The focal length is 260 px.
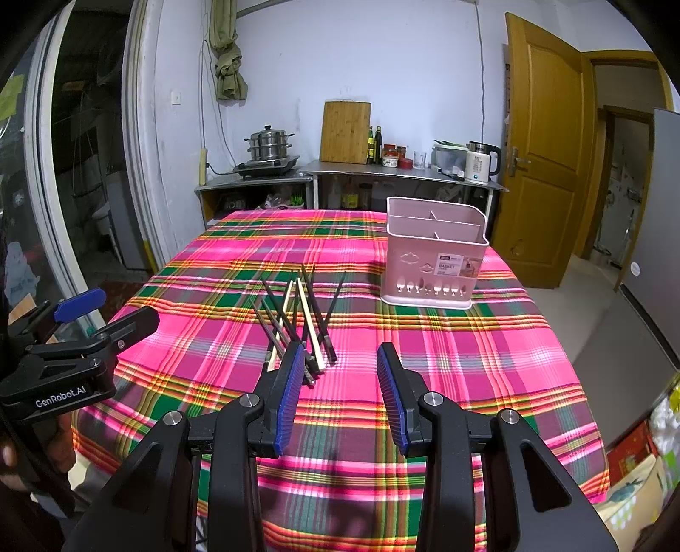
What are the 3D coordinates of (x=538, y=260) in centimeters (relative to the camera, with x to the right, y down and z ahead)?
(146.9, -18.8, 150.9)

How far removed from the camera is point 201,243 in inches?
23.01

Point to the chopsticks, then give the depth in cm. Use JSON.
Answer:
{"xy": [297, 322], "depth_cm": 35.9}

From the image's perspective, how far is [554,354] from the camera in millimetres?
277

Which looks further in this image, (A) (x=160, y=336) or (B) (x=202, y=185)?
(B) (x=202, y=185)

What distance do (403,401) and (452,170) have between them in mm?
1677

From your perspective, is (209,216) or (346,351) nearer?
(346,351)

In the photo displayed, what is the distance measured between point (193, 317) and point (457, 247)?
40.3 centimetres

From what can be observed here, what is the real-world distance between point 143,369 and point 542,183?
199.5 cm

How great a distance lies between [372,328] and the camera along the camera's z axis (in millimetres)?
345

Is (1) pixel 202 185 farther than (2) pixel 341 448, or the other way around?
(1) pixel 202 185

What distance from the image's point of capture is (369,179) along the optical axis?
1.616 meters

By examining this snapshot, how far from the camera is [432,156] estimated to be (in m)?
1.563

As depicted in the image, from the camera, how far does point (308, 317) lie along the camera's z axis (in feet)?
1.154

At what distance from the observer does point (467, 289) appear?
14.22 inches

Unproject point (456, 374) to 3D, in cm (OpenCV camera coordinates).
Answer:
(14.0, 10.5, 27.6)

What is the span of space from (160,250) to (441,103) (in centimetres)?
201.9

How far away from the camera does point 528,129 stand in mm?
1045
